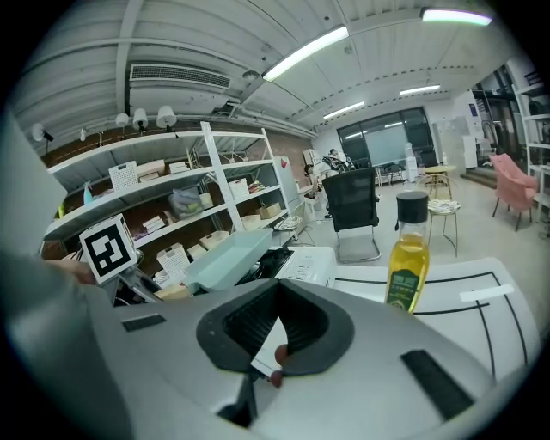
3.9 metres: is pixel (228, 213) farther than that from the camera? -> nope
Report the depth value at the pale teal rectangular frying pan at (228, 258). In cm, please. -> 34.2 centimetres
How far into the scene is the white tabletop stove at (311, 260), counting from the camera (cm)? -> 25.6 centimetres
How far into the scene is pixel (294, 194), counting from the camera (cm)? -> 247.7 centimetres
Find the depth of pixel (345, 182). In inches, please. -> 43.3 inches
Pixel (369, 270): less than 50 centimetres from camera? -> yep
